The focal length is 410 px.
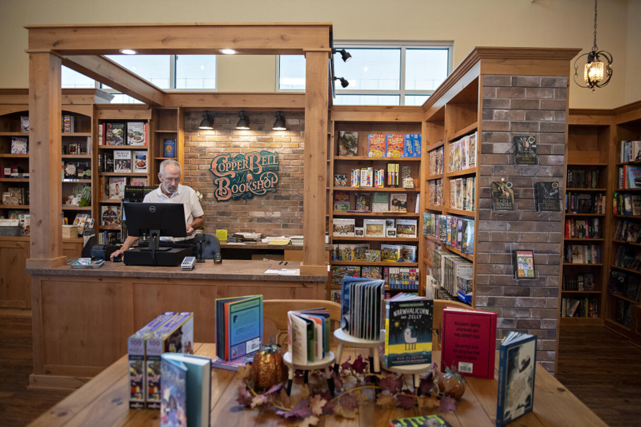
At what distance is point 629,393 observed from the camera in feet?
11.2

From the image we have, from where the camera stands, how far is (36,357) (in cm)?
332

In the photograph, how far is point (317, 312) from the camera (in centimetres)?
153

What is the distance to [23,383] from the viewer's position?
11.1 ft

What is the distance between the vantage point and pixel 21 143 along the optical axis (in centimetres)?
584

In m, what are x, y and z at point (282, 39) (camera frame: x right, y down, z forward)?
(-0.29, -1.33, 3.14)

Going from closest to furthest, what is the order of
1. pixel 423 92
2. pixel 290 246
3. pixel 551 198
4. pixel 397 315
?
pixel 397 315 → pixel 551 198 → pixel 290 246 → pixel 423 92

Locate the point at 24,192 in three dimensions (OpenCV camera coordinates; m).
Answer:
(-4.31, -0.31, 5.97)

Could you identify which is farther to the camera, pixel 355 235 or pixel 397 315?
pixel 355 235

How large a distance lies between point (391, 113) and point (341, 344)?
4.53 m

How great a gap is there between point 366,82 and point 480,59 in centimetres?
348

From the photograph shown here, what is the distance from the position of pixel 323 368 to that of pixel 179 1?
6481 mm

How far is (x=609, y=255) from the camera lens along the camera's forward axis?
17.3ft

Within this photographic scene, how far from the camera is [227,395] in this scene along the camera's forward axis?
1.50 m

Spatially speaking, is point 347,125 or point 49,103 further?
point 347,125

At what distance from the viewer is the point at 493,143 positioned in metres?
3.04

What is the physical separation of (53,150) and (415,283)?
4434mm

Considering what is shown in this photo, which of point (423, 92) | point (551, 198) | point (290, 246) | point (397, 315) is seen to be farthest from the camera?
point (423, 92)

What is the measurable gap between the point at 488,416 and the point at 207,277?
7.73 feet

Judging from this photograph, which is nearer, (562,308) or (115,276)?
(115,276)

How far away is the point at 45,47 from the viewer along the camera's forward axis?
3297mm

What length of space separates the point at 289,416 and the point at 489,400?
0.75 m

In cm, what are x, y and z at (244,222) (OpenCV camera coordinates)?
(-112, 13, 605)
